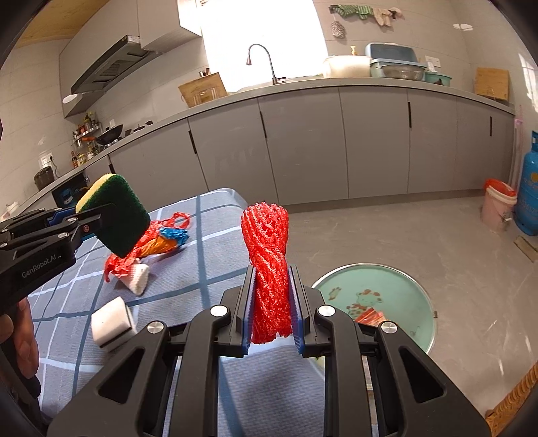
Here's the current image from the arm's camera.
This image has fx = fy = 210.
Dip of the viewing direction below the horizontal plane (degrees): 30
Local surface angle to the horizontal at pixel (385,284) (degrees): 89
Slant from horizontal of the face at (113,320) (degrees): 7
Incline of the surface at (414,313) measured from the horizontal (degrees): 81
